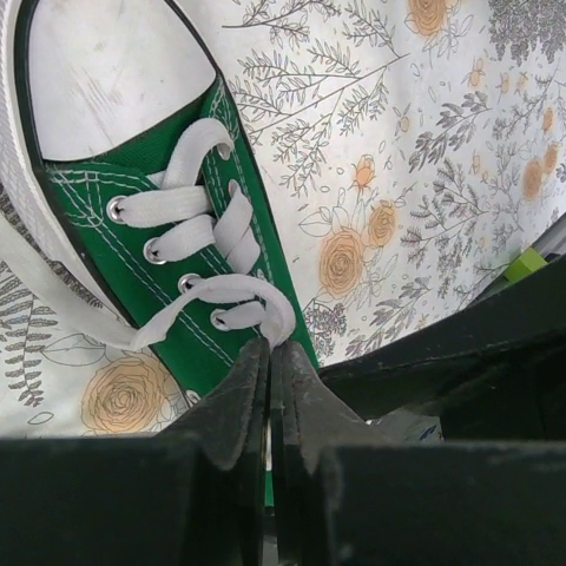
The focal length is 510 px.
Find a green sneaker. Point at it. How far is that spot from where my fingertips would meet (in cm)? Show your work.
Where the fingertips would meet: at (276, 352), depth ≈ 14.9 cm
Green sneaker: at (120, 147), depth ≈ 15.6 cm
Ahead = object depth − fingertip depth = 15.6 − 14.9 = 0.7 cm
Right of the fingertips ≈ -4.8 cm
Down from the fingertips ≈ -6.2 cm
Distance = √(ahead² + right² + down²) = √(0.7² + (-4.8)² + (-6.2)²) = 7.9 cm
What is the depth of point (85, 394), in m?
0.21
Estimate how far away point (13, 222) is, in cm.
18.0
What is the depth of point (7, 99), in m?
0.14
